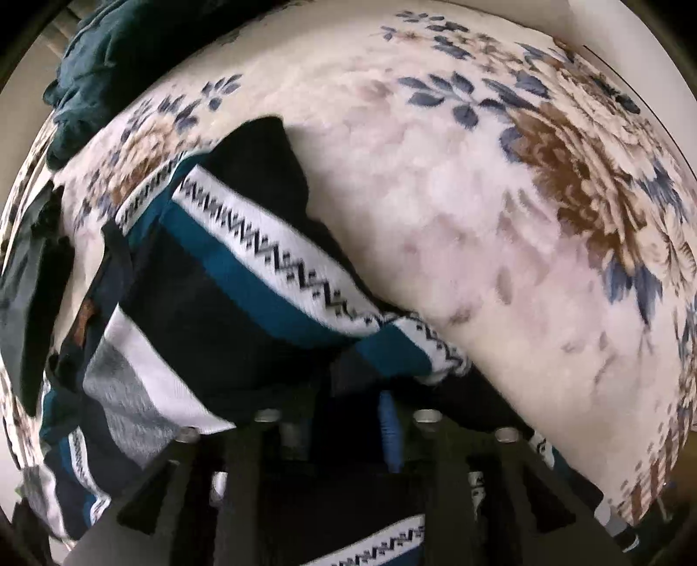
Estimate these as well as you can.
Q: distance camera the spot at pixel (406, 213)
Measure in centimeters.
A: 13.9 centimeters, roughly.
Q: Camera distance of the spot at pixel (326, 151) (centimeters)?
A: Its depth is about 15.1 centimeters.
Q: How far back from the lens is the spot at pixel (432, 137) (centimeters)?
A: Estimated at 14.5 centimeters.
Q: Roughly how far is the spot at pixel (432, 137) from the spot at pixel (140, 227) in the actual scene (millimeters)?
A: Around 215 millimeters.
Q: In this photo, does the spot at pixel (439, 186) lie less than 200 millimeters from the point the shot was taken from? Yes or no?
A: Yes.
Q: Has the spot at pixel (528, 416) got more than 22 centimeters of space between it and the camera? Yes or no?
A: No.
